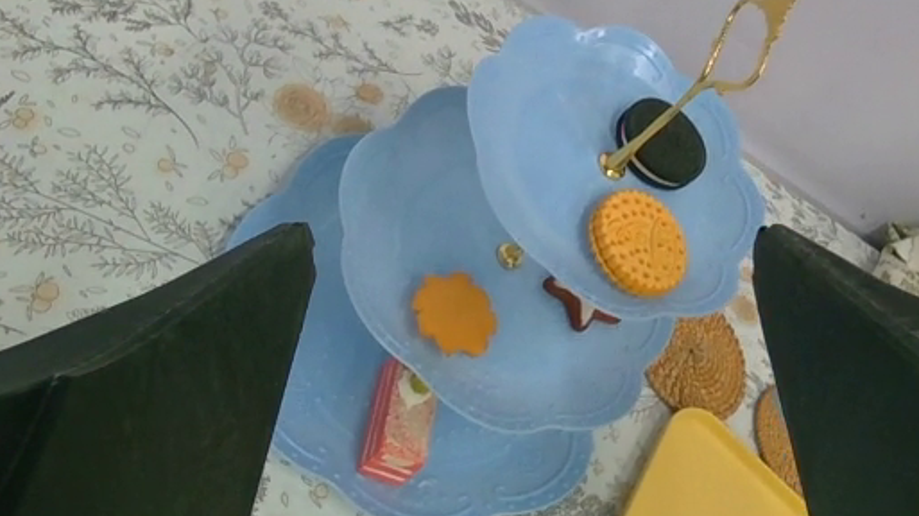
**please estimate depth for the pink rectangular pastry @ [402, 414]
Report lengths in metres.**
0.410 m.

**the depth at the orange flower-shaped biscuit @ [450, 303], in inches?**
14.7 in.

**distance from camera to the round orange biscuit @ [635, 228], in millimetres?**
331 mm.

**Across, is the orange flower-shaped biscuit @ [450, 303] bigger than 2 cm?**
Yes.

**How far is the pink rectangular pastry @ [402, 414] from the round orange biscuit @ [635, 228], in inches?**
6.9 in.

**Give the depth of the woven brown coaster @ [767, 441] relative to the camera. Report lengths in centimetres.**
58.7 cm.

